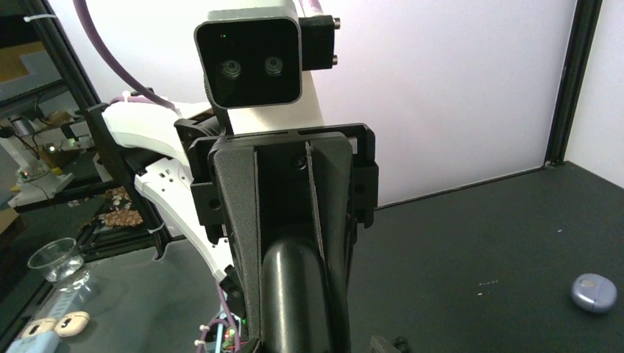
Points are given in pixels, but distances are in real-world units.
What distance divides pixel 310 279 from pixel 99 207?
114.0cm

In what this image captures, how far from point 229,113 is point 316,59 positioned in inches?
2.09

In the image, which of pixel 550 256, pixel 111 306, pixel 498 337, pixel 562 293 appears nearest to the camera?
pixel 498 337

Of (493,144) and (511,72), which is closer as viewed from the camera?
(511,72)

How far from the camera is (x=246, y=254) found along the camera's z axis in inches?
4.97

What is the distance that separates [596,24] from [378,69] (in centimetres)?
45.3

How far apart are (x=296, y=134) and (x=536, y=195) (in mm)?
725

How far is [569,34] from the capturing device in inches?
26.73

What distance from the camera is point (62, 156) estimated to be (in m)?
1.19

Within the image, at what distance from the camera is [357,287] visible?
1.845ft

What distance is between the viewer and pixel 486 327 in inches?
18.05

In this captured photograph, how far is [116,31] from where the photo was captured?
0.56 m

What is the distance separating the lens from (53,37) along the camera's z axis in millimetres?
543

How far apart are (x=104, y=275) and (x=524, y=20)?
1066mm

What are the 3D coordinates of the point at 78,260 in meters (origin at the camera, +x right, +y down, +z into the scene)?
(-0.522, 0.189, 0.716)

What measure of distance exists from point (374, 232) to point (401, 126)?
24.7 centimetres

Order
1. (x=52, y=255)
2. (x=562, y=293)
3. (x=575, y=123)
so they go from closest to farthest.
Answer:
(x=562, y=293), (x=52, y=255), (x=575, y=123)

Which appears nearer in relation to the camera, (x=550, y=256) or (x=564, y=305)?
(x=564, y=305)

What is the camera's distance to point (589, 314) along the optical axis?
17.62 inches

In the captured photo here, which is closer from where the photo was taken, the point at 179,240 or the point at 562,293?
the point at 562,293

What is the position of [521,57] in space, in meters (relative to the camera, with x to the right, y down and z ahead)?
(0.464, -0.262, 0.687)

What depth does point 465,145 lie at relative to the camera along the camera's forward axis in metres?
0.77

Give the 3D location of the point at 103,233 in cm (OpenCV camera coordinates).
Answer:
(-57.0, 15.5, 87.7)
